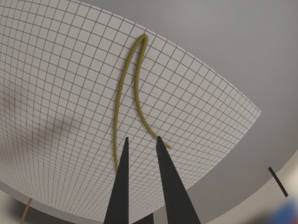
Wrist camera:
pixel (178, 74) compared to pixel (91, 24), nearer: pixel (91, 24)
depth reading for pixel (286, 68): 1136 mm
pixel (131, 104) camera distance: 254 mm
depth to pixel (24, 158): 310 mm
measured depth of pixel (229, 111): 290 mm
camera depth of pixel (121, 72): 223 mm
